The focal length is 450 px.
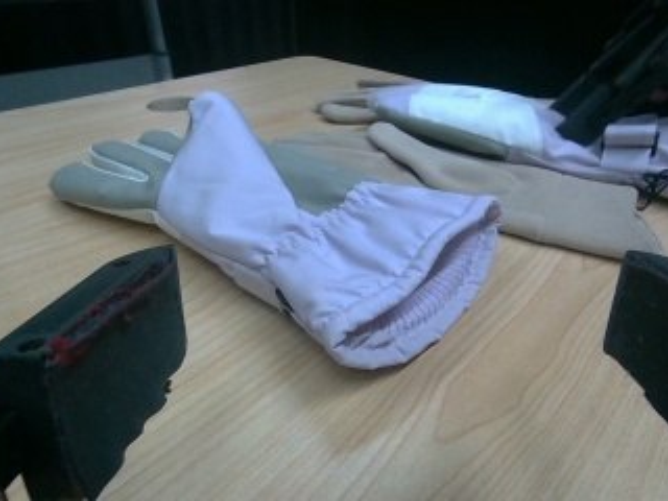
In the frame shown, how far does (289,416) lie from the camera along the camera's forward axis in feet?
0.499

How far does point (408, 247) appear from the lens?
175 mm

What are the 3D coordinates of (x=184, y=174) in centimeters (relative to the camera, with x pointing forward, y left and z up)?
(22.3, 7.2, 3.7)

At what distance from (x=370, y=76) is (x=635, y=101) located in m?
0.326

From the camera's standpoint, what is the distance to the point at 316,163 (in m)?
0.257

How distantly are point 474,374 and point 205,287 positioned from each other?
0.403 ft

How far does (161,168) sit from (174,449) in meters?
0.158

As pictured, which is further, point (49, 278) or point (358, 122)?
point (358, 122)

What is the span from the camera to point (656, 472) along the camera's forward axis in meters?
0.134

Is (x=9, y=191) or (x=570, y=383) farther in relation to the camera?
(x=9, y=191)

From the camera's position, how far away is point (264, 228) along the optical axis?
0.626ft

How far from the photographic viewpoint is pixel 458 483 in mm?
132

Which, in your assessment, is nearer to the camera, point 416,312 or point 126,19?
point 416,312

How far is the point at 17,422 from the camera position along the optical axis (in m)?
0.059

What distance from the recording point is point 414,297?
0.172m

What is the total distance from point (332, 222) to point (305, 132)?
7.88 inches

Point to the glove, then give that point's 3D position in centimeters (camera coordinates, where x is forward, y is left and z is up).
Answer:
[307,251], at (17.6, 1.0, 0.0)

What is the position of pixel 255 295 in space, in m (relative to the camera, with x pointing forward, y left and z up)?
(0.195, 0.033, -0.019)
